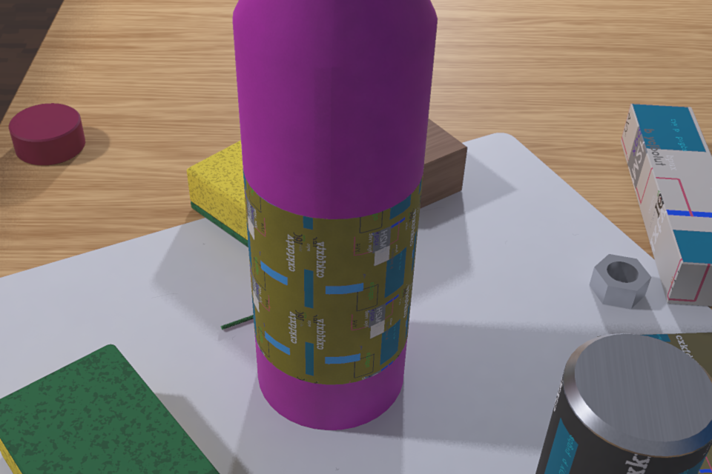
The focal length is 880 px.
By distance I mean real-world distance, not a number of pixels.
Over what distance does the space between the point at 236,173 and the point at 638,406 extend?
344 millimetres

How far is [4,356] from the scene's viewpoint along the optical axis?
529 millimetres

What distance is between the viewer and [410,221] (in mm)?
421

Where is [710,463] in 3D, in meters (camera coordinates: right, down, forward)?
(0.187, 0.120, 0.462)

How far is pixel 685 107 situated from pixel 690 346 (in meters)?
0.248

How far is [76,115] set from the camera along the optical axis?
2.260 feet

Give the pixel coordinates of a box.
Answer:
(673, 196)

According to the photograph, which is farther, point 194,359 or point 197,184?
point 197,184

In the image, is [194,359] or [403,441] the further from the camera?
[194,359]

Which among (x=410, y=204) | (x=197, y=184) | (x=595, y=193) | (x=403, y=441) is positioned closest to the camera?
(x=410, y=204)

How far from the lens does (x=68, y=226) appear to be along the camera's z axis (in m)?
0.624

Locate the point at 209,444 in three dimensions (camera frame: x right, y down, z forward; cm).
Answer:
(-8.1, 11.5, 48.5)

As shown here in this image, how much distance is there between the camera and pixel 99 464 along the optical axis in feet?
1.397

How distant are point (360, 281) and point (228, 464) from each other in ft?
0.446

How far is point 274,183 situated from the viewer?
391 millimetres

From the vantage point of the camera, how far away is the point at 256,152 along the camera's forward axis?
38.8 centimetres

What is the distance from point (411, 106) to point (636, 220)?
0.333 m

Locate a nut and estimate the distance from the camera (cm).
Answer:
(624, 273), 58.9 cm

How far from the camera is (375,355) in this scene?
1.520ft
